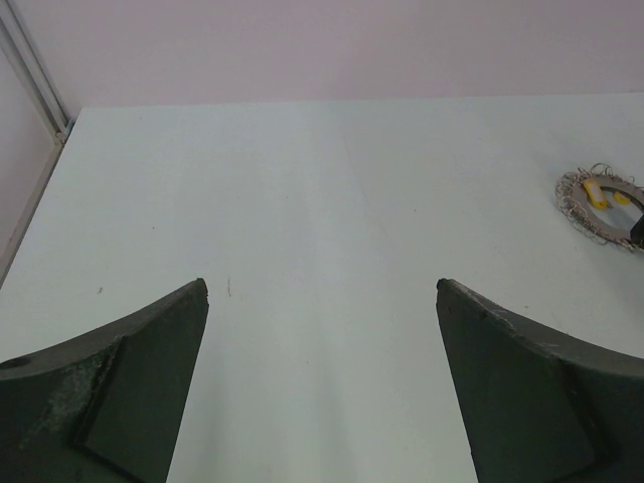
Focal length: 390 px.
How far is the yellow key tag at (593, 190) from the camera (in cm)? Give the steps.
Actual span ≈ 4.9 cm
Edges: (588, 179), (603, 209)
Apparent span = sqrt((603 - 588)^2 + (209 - 179)^2) = 34 px
Depth = focal length * actual span / apparent span = 390 * 4.9 / 34 = 56.2 cm
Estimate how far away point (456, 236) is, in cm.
51.3
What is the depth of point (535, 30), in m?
0.667
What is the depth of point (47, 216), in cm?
48.6
